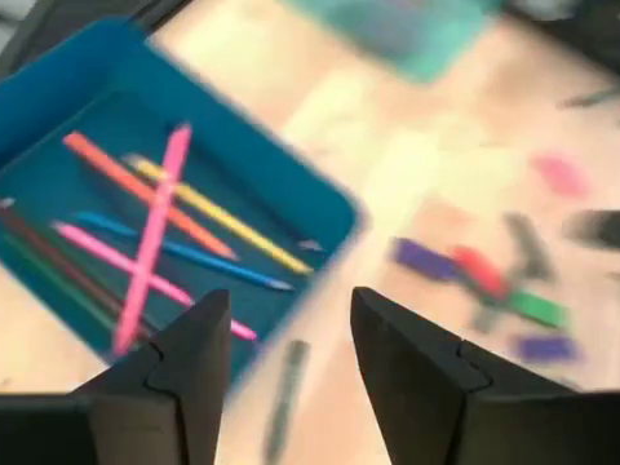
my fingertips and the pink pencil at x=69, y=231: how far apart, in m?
0.255 meters
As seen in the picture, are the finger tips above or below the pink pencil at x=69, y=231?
below
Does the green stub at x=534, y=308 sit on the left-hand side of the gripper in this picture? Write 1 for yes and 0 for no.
0
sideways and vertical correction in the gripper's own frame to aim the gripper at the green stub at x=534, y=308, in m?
right 0.226 meters, down 0.122 meters
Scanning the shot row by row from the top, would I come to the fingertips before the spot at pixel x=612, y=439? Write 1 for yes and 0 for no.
1
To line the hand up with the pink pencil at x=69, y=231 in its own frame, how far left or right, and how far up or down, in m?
left 0.151 meters, down 0.049 meters
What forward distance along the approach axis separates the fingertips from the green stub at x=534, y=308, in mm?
215 millimeters
